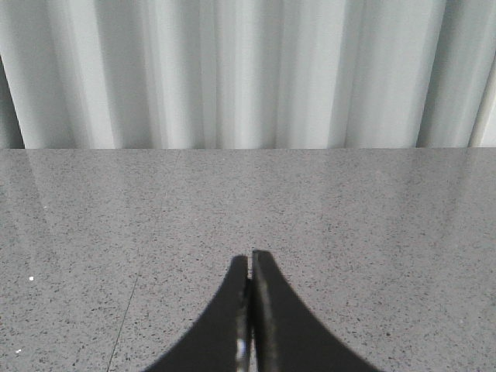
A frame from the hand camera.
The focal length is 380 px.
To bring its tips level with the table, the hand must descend 0.196 m.
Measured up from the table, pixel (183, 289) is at 0.000 m.
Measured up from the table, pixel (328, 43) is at 0.186 m.
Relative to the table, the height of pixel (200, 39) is 0.189 m.
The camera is 0.278 m above the table.
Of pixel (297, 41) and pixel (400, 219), pixel (400, 219) is lower.
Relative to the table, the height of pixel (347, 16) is 0.228 m.
